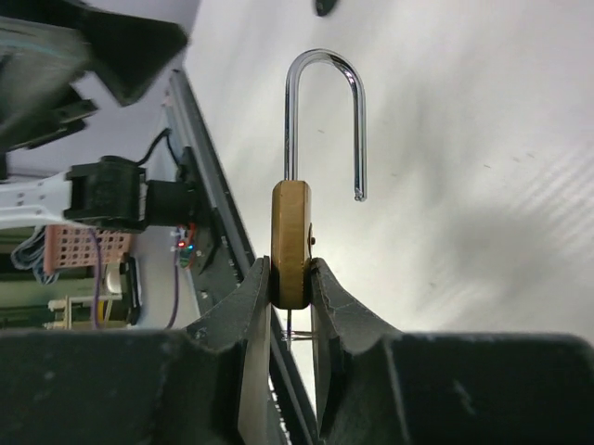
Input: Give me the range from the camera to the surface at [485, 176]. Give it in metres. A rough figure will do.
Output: about 0.18 m
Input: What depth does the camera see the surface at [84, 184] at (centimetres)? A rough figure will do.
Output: about 42 cm
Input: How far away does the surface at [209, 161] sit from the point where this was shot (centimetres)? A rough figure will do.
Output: about 49 cm
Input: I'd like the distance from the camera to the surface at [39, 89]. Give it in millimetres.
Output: about 160 mm
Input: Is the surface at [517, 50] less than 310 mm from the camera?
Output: yes
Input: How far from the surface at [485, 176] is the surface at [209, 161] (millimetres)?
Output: about 383 mm
